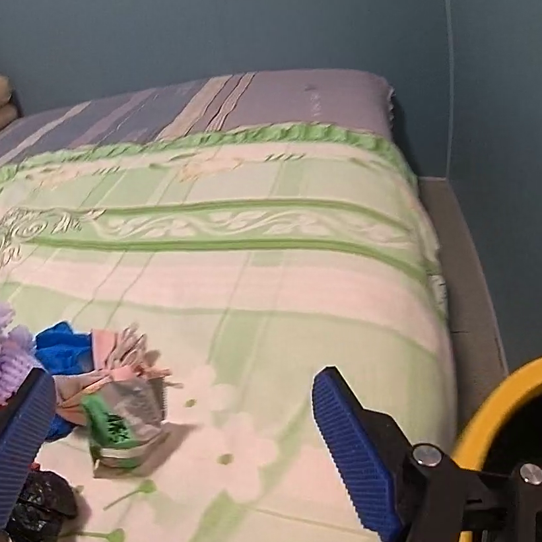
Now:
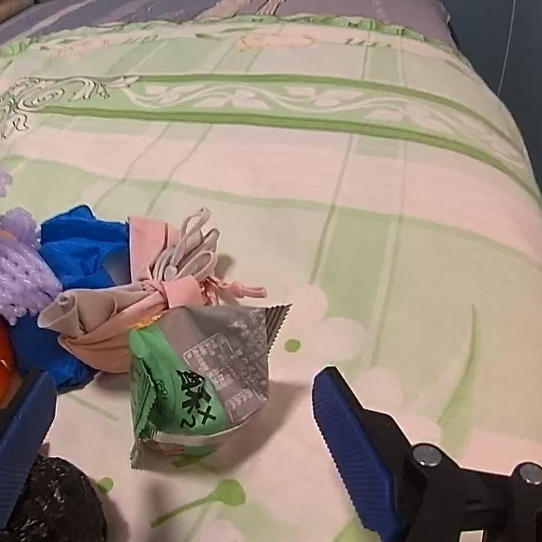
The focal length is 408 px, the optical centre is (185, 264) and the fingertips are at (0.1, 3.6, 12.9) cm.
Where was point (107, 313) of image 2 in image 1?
[76, 388]
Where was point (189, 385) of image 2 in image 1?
[112, 420]
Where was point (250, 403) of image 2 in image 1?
[151, 432]
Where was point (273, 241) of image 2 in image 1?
[185, 337]
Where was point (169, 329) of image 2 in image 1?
[105, 393]
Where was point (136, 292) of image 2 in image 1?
[95, 376]
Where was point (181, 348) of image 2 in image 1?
[112, 403]
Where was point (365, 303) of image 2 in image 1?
[238, 373]
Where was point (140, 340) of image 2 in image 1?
[88, 399]
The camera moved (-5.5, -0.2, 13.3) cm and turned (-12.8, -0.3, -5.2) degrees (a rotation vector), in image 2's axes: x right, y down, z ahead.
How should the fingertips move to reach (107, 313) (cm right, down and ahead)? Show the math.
Match in image 1: (76, 388)
Lens distortion: too large to triangulate
Estimated depth ~ 18.7 cm
Right of the camera = (x - centre x) * depth / focal length = (107 - 185) * 18.7 / 408 = -3.6 cm
Down from the camera = (y - centre y) * depth / focal length = (313 - 264) * 18.7 / 408 = 2.2 cm
Offset = (right, down, depth) - fingertips = (-3.6, 2.2, 18.7) - (0.1, 3.6, 12.9) = (-3.7, -1.4, 5.8) cm
Is that point where the fingertips would close? no
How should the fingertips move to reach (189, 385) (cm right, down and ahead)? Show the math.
Match in image 1: (112, 420)
Lens distortion: too large to triangulate
Estimated depth ~ 13.6 cm
Right of the camera ~ 0.2 cm
Down from the camera ~ 4.2 cm
Offset = (right, down, depth) - fingertips = (0.2, 4.2, 13.6) - (0.1, 3.6, 12.9) = (0.1, 0.6, 0.7) cm
Is that point where the fingertips would close? maybe
